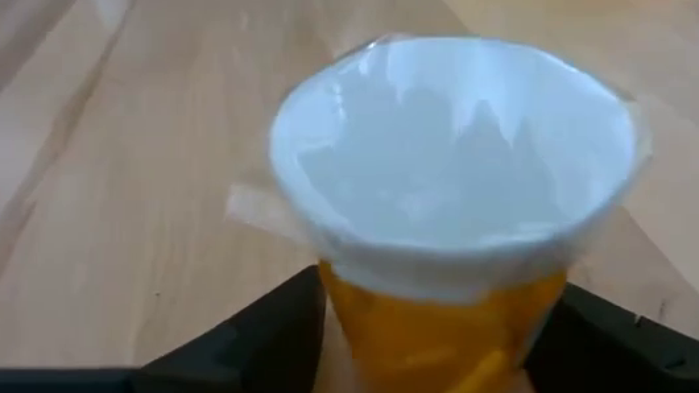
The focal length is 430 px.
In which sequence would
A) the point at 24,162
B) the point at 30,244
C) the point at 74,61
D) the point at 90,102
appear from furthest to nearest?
the point at 74,61, the point at 90,102, the point at 24,162, the point at 30,244

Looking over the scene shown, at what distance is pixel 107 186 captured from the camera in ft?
0.430

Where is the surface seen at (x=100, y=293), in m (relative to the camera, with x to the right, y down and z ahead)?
(-0.059, 0.023, 0.104)

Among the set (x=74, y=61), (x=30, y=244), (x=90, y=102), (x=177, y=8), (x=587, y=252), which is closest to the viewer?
(x=587, y=252)

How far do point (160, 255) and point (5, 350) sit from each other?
36 millimetres

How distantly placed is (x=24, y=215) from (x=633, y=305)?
0.158 m

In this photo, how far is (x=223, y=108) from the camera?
154 millimetres

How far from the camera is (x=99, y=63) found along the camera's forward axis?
18.8 cm

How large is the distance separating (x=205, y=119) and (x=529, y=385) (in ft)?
0.415

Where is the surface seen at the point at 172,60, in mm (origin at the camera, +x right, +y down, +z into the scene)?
(-73, -57, 183)

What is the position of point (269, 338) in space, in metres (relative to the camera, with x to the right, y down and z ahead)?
(-0.013, 0.023, 0.068)

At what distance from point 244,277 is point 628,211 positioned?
95mm

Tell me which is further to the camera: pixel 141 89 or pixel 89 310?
pixel 141 89

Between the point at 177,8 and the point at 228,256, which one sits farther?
the point at 177,8

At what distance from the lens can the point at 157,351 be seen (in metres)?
0.092

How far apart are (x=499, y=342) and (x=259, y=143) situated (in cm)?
9.8

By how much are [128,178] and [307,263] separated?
66 millimetres

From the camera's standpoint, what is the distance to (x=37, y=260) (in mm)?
113

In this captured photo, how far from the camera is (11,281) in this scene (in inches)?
4.32

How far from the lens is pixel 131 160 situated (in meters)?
0.139

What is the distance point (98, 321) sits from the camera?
0.099m

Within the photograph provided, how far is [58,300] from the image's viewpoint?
0.341 feet
